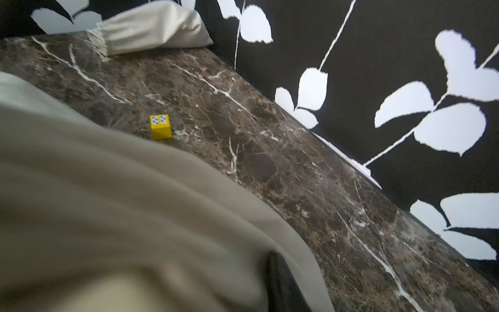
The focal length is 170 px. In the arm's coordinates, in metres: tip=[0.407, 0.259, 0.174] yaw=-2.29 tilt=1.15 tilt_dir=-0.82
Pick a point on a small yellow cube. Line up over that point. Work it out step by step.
Small yellow cube: pixel (160, 127)
Where the gripper would land: (219, 287)
Gap right in the picture ≈ -0.123 m
Gap up in the picture ≈ 0.204 m
Picture right, in the arm's axes = (cos(yaw), sin(yaw)) = (cos(-2.29), sin(-2.29)) = (-0.659, -0.752)
Picture up, in the arm's axes = (-sin(yaw), cos(yaw)) = (0.752, -0.659)
Move = gap right · picture right + gap up · picture up = -0.123 · (-0.659, -0.752) + 0.204 · (0.752, -0.659) = (0.234, -0.042) m
Goal = tip + move = (0.407, 0.259) + (0.234, -0.042) = (0.641, 0.217) m
Length of the move = √(0.234² + (-0.042)²) = 0.238 m
Lined up before the move (within 0.02 m)? 0.238 ≥ 0.02, so no
